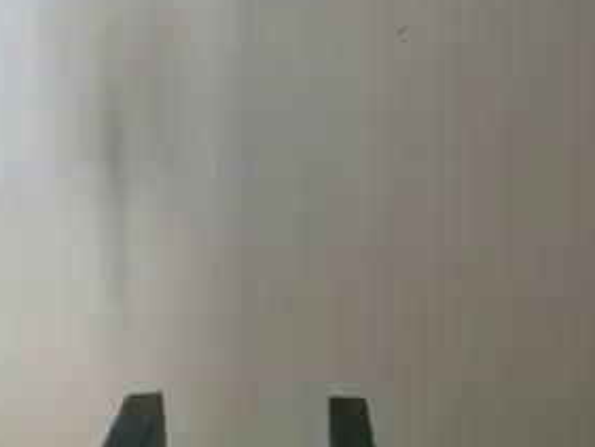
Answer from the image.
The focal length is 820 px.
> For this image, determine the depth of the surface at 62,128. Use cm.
Around 58.2 cm.
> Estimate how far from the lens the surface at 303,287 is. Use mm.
Around 625 mm.
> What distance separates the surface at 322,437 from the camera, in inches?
Looks like 26.9 in.
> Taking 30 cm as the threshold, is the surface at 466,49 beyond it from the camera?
yes
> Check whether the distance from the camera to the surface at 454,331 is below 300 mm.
no
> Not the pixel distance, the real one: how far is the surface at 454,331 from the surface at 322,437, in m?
Roughly 0.143 m.
